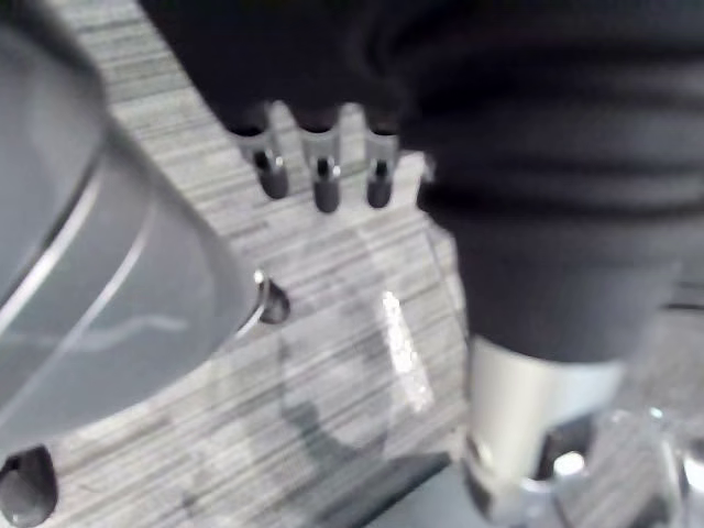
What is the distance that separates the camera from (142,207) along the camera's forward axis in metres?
0.078

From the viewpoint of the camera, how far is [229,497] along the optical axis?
0.533 m

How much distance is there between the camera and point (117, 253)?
0.237ft

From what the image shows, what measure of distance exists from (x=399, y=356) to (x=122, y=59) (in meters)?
0.671

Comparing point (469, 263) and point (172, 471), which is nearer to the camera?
point (469, 263)

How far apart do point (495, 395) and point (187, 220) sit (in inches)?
3.78

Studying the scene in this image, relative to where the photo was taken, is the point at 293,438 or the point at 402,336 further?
the point at 402,336

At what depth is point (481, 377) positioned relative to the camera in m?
0.072

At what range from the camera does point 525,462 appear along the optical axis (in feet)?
0.222

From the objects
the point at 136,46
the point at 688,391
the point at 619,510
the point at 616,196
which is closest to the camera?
the point at 616,196

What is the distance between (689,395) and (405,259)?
1.532 feet

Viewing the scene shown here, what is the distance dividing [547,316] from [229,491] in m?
0.638

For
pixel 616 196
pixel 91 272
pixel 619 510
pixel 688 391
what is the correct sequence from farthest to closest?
pixel 619 510, pixel 688 391, pixel 91 272, pixel 616 196

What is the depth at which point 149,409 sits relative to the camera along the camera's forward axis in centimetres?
49.7

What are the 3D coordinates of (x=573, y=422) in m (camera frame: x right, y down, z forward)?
(0.040, 0.028, 0.062)

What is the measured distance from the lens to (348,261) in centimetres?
61.9

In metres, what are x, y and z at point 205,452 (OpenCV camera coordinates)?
(-0.247, 0.283, 0.523)

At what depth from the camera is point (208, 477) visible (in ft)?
1.714

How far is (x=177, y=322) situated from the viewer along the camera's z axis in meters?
0.098

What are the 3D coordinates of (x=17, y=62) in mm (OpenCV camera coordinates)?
(-55, -34, 51)

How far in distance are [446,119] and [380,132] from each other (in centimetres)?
9.1

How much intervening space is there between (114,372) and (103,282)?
27 millimetres

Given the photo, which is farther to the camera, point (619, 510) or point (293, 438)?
point (619, 510)
